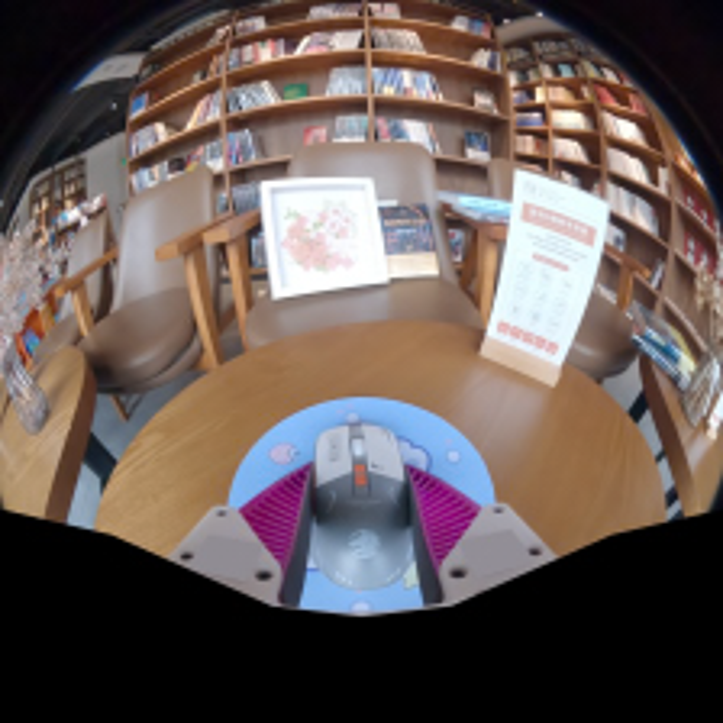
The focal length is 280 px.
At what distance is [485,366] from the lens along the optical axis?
304 mm

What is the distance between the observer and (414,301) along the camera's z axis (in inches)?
23.89

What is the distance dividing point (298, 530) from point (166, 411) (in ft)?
0.799

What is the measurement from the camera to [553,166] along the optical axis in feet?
5.661

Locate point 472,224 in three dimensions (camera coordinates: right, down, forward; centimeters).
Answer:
(24.0, -29.4, 52.7)

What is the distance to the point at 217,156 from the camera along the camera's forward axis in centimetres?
123.3

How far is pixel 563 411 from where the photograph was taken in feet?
0.803

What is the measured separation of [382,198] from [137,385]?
2.706 ft

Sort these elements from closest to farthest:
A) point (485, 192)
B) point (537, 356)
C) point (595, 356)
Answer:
point (537, 356)
point (595, 356)
point (485, 192)

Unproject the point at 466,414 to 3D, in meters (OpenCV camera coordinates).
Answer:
(0.099, 0.051, 0.251)

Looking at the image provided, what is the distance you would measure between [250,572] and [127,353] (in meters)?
0.694

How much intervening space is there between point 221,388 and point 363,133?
160.4 centimetres

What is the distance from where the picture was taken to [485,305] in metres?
0.619

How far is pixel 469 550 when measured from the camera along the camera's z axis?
7.2 cm

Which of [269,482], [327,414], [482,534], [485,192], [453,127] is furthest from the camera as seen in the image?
[485,192]

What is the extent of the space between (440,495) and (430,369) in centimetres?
19.4

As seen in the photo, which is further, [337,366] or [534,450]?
[337,366]

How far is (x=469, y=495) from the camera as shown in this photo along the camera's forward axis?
0.616 feet

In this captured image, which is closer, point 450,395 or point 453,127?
point 450,395

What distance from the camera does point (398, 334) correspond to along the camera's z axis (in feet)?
1.161

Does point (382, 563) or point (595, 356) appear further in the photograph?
point (595, 356)

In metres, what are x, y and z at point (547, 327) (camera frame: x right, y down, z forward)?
(0.204, -0.036, 0.262)

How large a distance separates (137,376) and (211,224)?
0.403 metres
